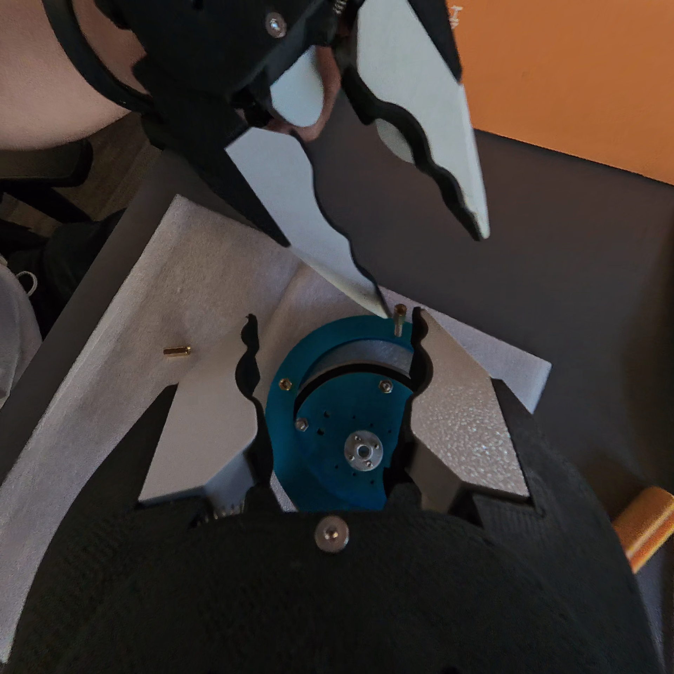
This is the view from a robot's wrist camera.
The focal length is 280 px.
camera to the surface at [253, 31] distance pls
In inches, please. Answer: Seen from the camera, the surface at [253, 31] lies at a depth of 3.5 inches.
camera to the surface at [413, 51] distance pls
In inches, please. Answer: Seen from the camera, the surface at [413, 51] lies at a depth of 3.9 inches.
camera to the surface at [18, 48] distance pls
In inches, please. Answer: Seen from the camera, the surface at [18, 48] lies at a depth of 6.6 inches.
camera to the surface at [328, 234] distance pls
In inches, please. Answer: Seen from the camera, the surface at [328, 234] lies at a depth of 4.8 inches.
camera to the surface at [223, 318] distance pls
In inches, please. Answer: Seen from the camera, the surface at [223, 318] lies at a depth of 7.6 inches.
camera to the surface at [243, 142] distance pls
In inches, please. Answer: Seen from the camera, the surface at [243, 142] lies at a depth of 4.1 inches.
